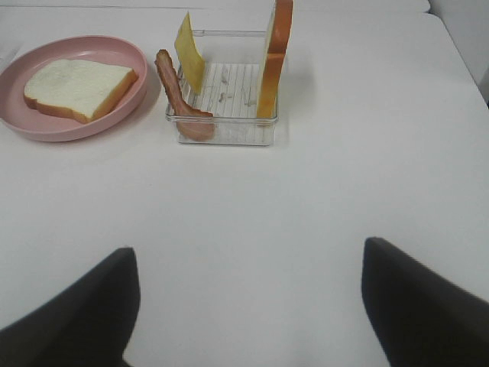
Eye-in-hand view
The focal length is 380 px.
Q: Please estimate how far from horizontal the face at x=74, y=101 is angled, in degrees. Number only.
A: 2
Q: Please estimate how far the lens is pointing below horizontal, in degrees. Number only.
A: 52
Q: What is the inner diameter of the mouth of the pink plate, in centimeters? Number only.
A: 19.5
